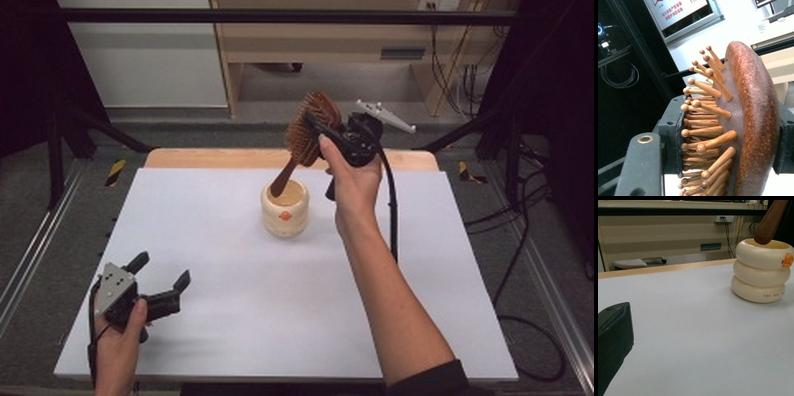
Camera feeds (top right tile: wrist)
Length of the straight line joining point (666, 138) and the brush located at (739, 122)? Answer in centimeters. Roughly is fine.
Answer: Around 3 centimeters.
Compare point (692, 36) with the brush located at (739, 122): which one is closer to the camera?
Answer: The brush located at (739, 122).
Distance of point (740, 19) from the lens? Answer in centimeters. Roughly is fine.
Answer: Around 116 centimeters.
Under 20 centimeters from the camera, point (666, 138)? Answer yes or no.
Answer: Yes.
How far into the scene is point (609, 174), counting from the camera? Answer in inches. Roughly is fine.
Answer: Around 3 inches.
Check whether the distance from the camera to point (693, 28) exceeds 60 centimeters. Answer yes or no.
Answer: Yes.
